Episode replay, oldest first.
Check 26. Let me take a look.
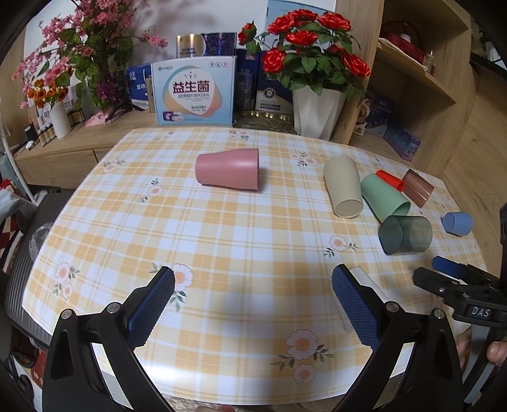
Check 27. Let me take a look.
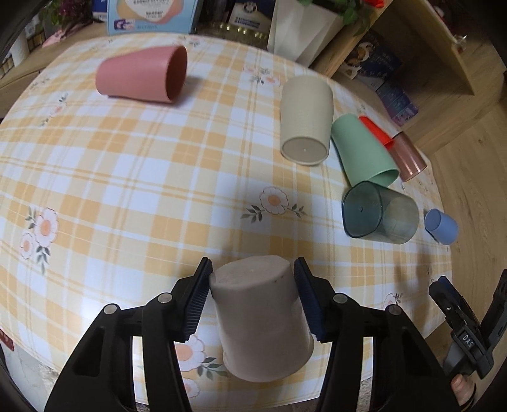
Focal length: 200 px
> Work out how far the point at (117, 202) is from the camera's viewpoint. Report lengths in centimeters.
14.2 centimeters.
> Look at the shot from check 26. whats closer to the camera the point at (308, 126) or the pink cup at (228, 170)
The pink cup at (228, 170).
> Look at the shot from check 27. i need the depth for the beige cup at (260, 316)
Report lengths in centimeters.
8.9 centimeters.
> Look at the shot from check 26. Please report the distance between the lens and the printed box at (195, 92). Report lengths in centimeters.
51.1 centimeters.
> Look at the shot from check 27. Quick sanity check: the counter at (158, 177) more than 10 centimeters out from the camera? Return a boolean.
True
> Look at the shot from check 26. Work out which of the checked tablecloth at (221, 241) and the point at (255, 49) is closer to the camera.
The checked tablecloth at (221, 241).
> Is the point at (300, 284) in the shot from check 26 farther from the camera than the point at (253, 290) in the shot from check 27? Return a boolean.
True
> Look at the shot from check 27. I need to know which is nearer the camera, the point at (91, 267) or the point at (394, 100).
The point at (91, 267).
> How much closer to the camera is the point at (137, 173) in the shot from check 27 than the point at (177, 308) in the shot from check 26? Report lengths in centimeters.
4.0 centimeters.
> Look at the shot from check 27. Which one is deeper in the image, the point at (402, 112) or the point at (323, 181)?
The point at (402, 112).
